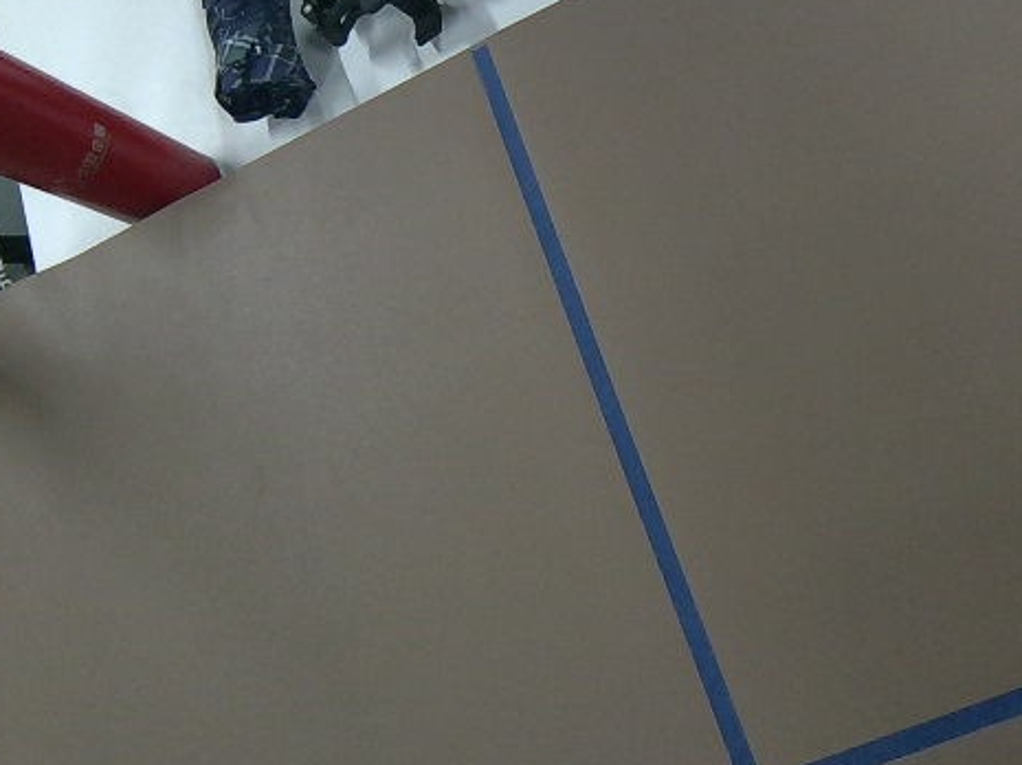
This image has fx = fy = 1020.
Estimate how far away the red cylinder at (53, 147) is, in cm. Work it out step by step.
True size: about 6.2 cm
Opposite edges: (33, 188), (82, 93)
Size in the image = sqrt((82 - 33)^2 + (188 - 93)^2) = 107 px
Distance = focal length * true size / size in the image = 1020 * 6.2 / 107 = 59.1 cm
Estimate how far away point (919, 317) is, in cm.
46.8
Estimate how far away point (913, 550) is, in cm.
45.0
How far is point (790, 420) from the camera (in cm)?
47.6
